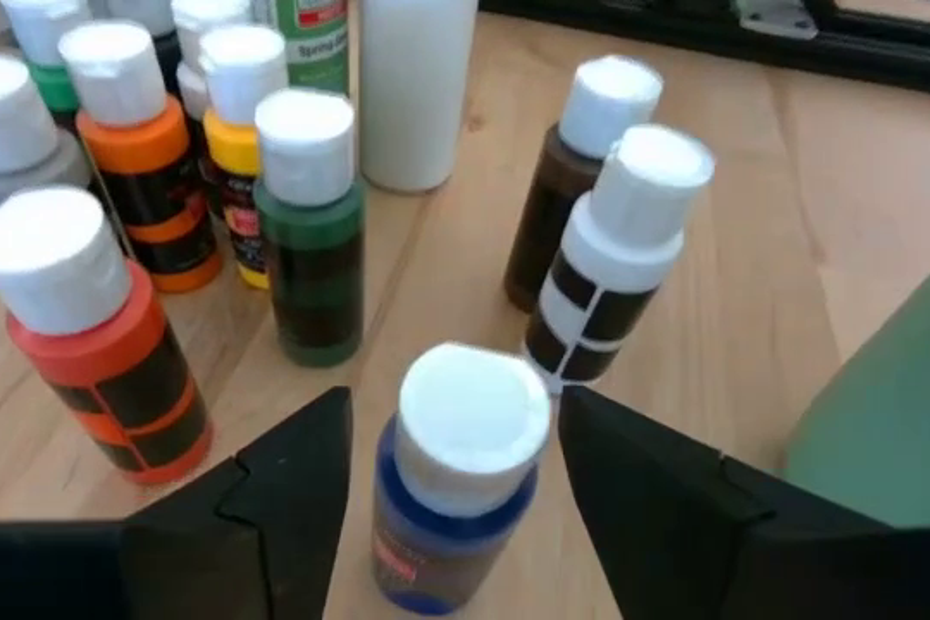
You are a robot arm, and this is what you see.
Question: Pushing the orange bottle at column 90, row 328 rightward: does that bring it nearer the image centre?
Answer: yes

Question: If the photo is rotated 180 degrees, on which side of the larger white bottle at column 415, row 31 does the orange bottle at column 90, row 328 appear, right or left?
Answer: right

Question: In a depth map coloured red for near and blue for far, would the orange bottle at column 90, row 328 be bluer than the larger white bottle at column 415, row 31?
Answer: no

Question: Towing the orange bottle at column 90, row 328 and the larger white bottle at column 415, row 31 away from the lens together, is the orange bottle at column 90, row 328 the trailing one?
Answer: yes

